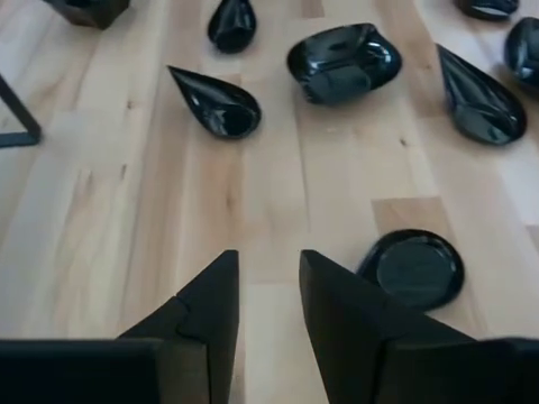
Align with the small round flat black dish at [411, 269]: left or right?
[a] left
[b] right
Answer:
b
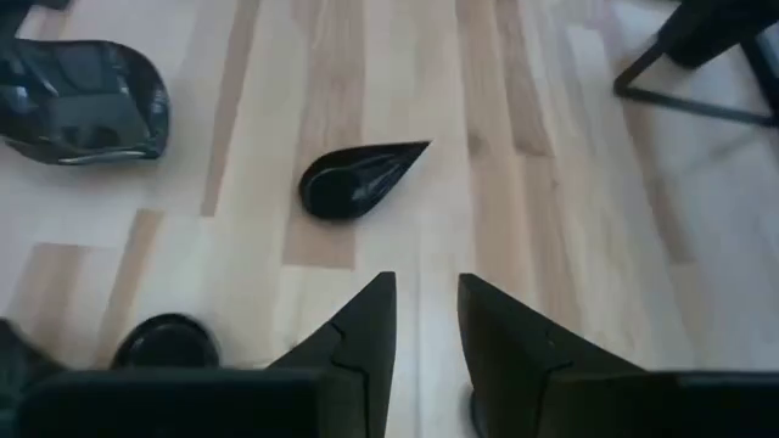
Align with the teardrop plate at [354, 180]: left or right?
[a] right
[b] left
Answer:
b
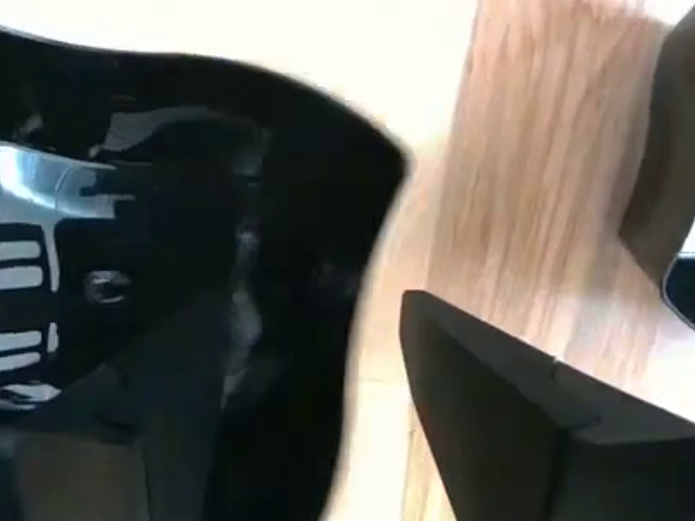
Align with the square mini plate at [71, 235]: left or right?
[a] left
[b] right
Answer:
a
